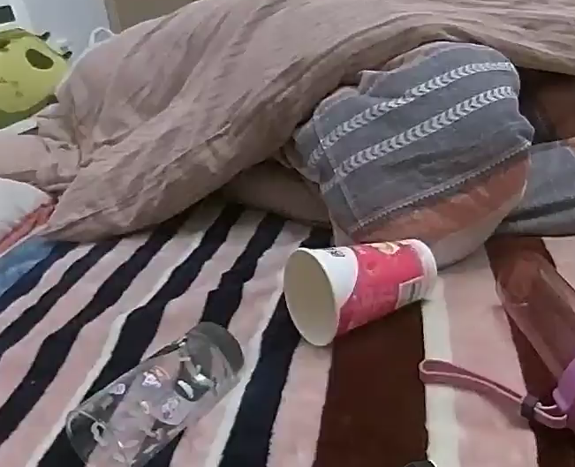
As seen in the photo, which lies farther from the camera: the paper cup at (x=359, y=288) or the spot at pixel (x=107, y=170)?
A) the paper cup at (x=359, y=288)
B) the spot at pixel (x=107, y=170)
Answer: B
Not the pixel distance, the real one: how far is the paper cup at (x=359, y=288) from the spot at pixel (x=368, y=438)?
A) 9 in
B) 5 in
Answer: B
Work out how far the spot at pixel (x=180, y=251) is from the camera's viewpoint.
A) 57 in
B) 27 in
C) 121 in
D) 259 in
Answer: B
For this image, is the camera closer to the spot at pixel (x=80, y=288) or not, when compared with the spot at pixel (x=390, y=270)?
A) Yes
B) No
Answer: B
